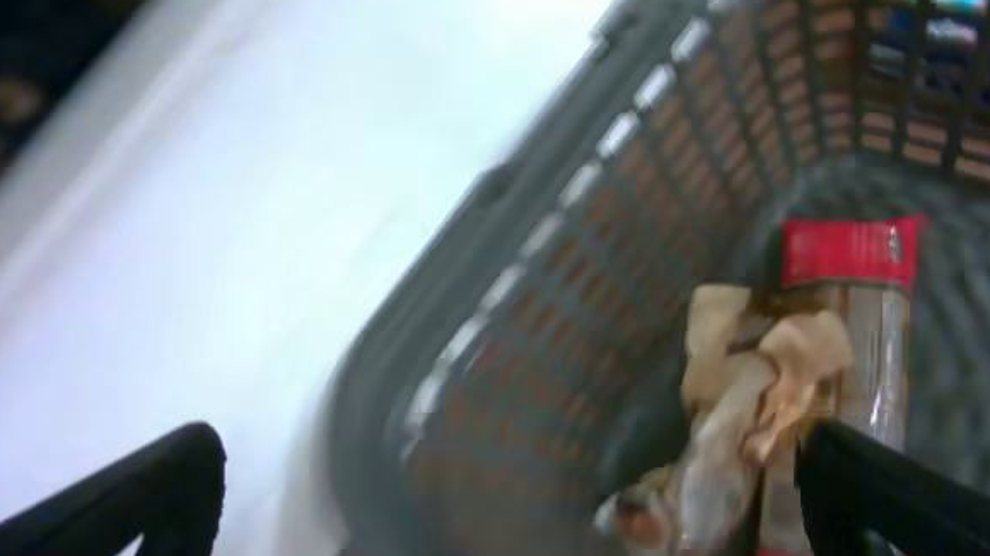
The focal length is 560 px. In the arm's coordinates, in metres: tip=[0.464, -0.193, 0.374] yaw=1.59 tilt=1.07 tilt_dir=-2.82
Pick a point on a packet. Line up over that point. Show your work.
Packet: at (852, 258)
Going straight down, the gripper lands at: (776, 547)
Gap right in the picture ≈ 0.087 m
Gap up in the picture ≈ 0.177 m
Picture right, in the arm's axes = (cos(yaw), sin(yaw)) = (cos(1.59), sin(1.59)) = (-0.019, 1.000)
Picture up, in the arm's axes = (-sin(yaw), cos(yaw)) = (-1.000, -0.019)
Move = gap right × picture right + gap up × picture up = 0.087 × (-0.019, 1.000) + 0.177 × (-1.000, -0.019) = (-0.179, 0.084) m
New position = tip + move = (0.464, -0.193) + (-0.179, 0.084) = (0.285, -0.109) m
Distance to move = √((-0.179)² + 0.084²) = 0.198 m
Lined up before moving (within 0.02 m)? 0.198 ≥ 0.02, so no
